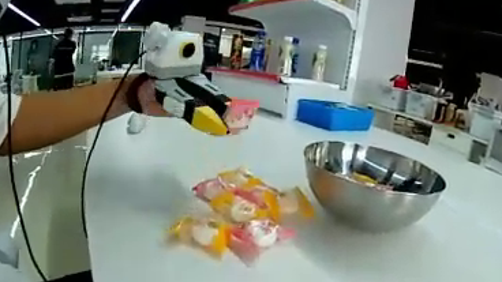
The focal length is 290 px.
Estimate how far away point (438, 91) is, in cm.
244.6
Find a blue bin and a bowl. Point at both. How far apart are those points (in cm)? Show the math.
Blue bin: at (337, 116), depth ≈ 102.9 cm
Bowl: at (364, 162), depth ≈ 45.2 cm
Gap in the image plane ≈ 22.0 cm
Depth gap = 102.9 - 45.2 = 57.7 cm
Distance = √(gap in the image plane² + depth gap²) = √(22.0² + 57.7²) = 61.8 cm
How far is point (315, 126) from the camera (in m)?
1.071
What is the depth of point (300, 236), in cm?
35.6
